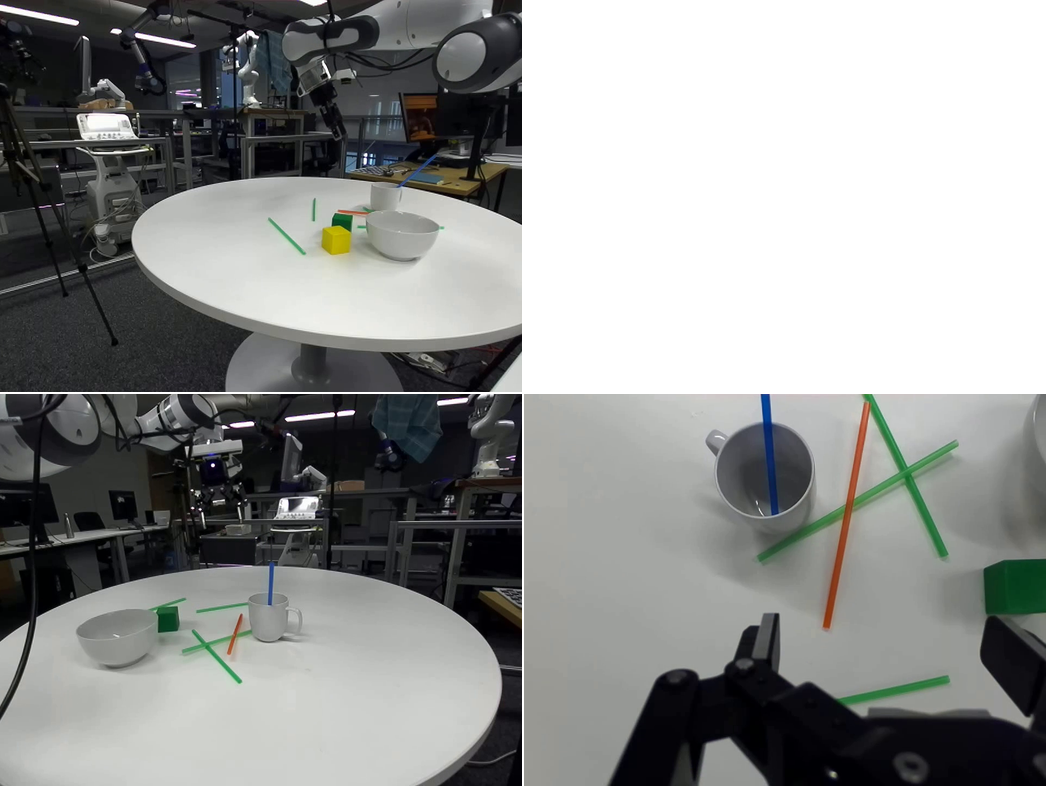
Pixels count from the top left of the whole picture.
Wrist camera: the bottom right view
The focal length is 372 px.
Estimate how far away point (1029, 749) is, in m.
0.073
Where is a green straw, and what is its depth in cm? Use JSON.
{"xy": [882, 487], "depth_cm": 41.5}
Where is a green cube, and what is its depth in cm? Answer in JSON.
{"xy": [1023, 586], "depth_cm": 34.5}
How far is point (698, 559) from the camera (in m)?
0.436
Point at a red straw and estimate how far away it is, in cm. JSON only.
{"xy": [843, 535], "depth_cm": 41.7}
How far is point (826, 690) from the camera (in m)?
0.405
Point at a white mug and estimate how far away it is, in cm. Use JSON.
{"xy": [789, 522], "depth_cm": 36.6}
